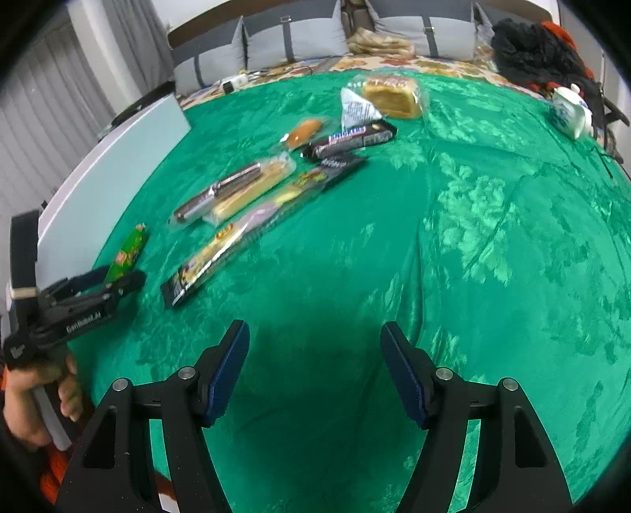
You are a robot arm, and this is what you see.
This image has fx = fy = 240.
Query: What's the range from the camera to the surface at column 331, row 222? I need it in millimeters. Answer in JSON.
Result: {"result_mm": 185}
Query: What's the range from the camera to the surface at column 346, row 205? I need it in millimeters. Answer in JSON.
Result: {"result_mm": 192}
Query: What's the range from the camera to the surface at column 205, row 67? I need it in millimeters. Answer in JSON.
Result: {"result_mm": 1007}
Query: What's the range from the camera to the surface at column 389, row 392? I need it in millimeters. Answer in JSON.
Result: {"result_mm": 112}
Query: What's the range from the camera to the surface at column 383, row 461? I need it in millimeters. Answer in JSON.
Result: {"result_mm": 91}
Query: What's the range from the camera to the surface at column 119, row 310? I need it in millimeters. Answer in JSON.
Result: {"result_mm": 187}
